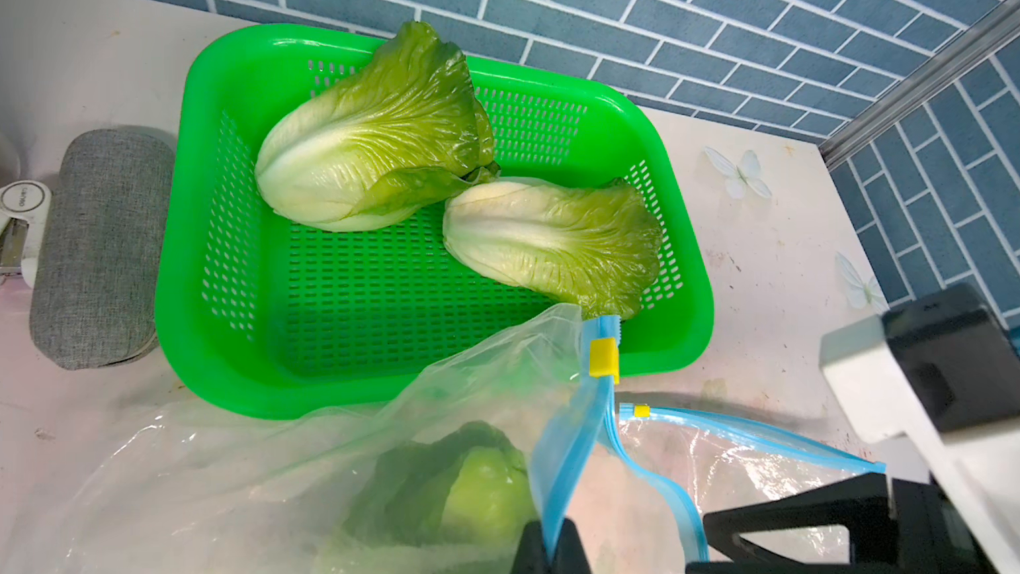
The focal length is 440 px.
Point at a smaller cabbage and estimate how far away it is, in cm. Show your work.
Position in the image: (553, 239)
Edge pixels: (444, 243), (659, 251)
Size in pixels = √((659 − 444)² + (251 − 243)²) = 215 px
Real size ≈ 17.3 cm
Distance from the camera = focal length × real size / size in pixels = 440 × 17.3 / 215 = 35.4 cm
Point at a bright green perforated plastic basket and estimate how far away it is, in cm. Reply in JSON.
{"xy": [176, 260], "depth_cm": 24.0}
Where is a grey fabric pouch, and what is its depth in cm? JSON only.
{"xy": [101, 247], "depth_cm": 28.2}
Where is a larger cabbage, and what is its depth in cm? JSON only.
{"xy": [375, 149], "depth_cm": 30.7}
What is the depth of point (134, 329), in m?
0.280
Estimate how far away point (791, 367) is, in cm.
52.5
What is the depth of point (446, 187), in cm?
32.5
